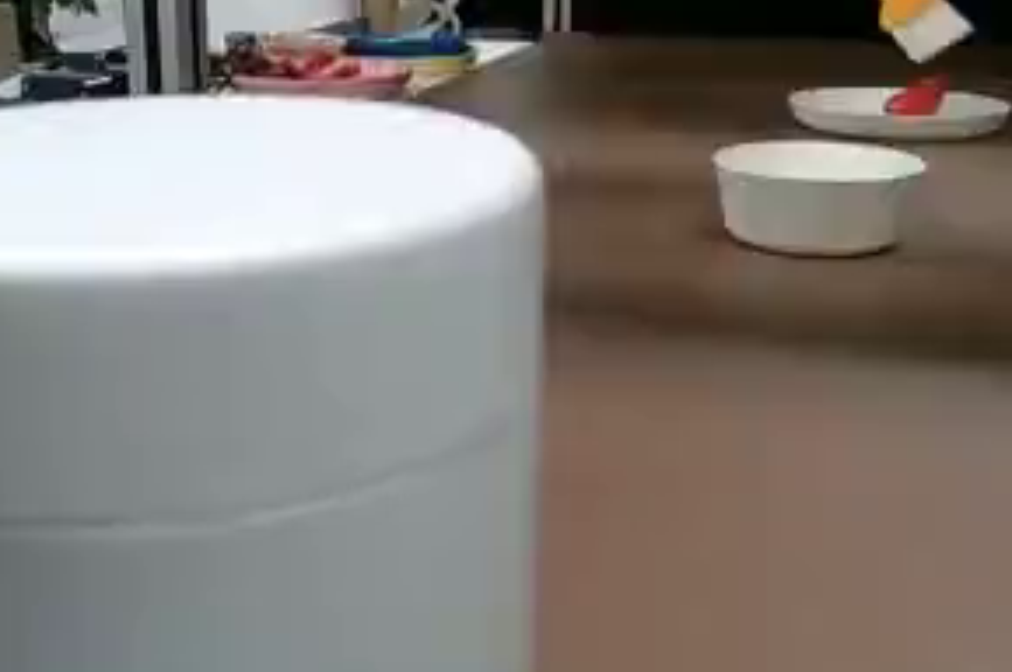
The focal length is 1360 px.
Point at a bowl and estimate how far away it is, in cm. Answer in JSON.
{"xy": [789, 194], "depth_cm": 74.8}
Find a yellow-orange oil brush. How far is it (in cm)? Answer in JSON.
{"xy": [922, 19], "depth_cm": 81.0}
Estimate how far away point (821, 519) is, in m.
0.442
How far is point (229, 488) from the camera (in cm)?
8.0
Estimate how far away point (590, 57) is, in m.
1.648
